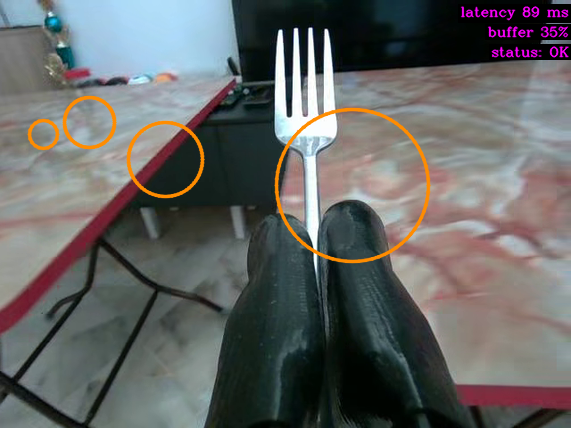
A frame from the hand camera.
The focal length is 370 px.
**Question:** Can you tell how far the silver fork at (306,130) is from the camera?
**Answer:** 13.5cm.

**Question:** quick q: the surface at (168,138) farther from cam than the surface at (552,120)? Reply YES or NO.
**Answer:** YES.

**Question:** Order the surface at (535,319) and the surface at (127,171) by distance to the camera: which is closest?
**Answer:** The surface at (535,319).

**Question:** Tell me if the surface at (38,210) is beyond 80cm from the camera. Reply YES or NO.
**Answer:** NO.

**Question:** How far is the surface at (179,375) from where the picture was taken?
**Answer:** 102.0cm.

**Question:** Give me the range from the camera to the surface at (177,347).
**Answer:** 111.2cm.

